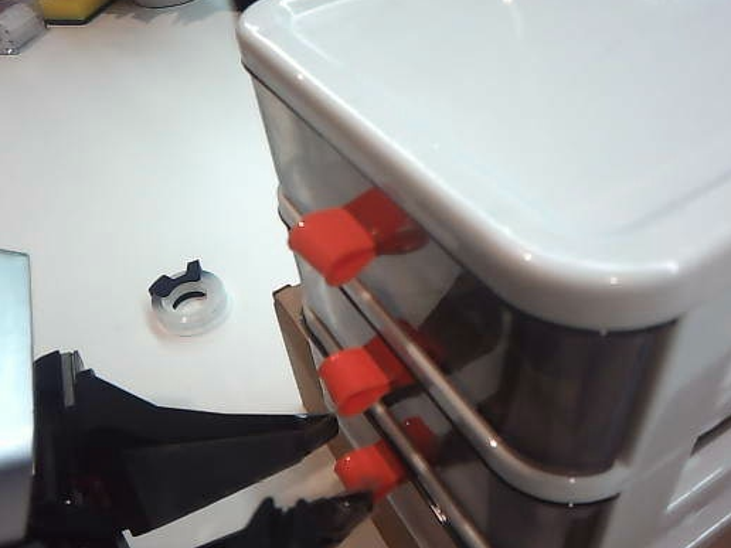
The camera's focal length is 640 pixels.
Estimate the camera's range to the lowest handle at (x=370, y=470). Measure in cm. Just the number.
19.8

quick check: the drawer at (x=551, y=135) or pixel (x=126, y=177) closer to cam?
drawer at (x=551, y=135)

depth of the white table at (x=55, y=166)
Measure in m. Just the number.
0.592

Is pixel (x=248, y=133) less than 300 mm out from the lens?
No.

